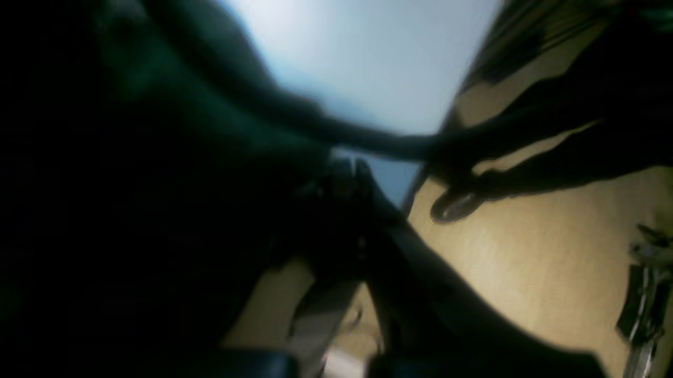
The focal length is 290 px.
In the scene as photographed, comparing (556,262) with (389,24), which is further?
(556,262)

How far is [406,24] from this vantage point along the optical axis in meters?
0.190

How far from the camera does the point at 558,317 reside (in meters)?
1.190

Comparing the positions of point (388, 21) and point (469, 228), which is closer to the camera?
point (388, 21)

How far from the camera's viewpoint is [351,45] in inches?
6.87

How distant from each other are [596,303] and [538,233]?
1.346 feet

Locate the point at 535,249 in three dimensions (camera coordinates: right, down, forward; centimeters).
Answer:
(84.3, 25.1, 123.9)

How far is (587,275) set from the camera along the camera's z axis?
1.280 meters

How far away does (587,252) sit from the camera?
130.8 cm

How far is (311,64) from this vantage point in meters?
0.164

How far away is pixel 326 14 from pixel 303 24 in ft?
0.056

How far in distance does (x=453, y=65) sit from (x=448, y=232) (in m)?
1.031

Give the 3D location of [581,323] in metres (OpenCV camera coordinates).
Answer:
(1.030, 0.565, 1.212)

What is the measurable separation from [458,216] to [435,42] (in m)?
1.001

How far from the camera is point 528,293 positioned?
3.870 feet

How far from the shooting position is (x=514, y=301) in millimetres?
1156

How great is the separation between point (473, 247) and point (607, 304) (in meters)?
0.731

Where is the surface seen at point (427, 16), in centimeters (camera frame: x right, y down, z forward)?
(5.9, -12.3, 19.8)

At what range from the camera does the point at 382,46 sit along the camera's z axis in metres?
0.181

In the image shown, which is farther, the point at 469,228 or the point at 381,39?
the point at 469,228

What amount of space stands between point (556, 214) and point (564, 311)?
420mm
